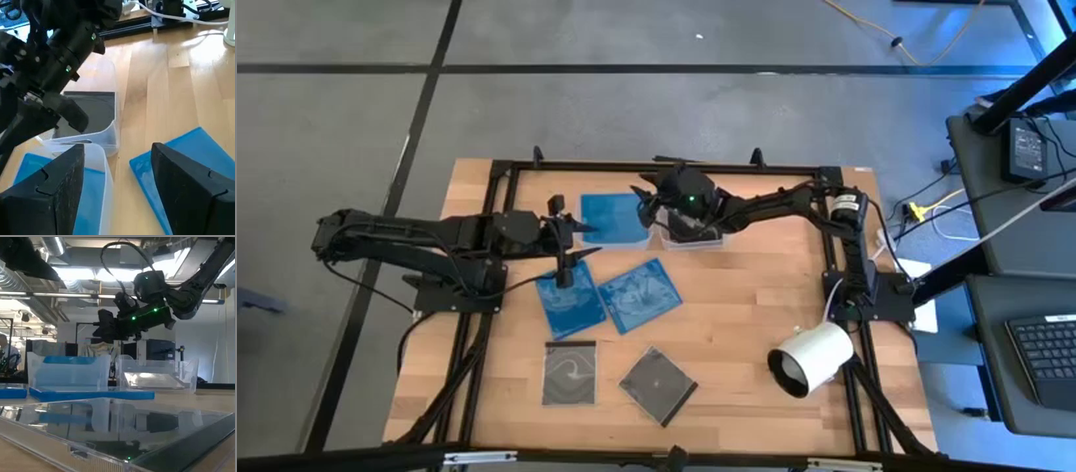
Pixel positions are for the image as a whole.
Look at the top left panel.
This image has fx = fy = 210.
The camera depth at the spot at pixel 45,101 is 237 millimeters.
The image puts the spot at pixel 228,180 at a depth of 70 millimeters.
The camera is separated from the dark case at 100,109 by 471 millimeters.
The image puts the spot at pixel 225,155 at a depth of 337 millimeters.
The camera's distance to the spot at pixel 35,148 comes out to 439 millimeters.
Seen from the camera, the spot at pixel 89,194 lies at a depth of 331 millimeters.
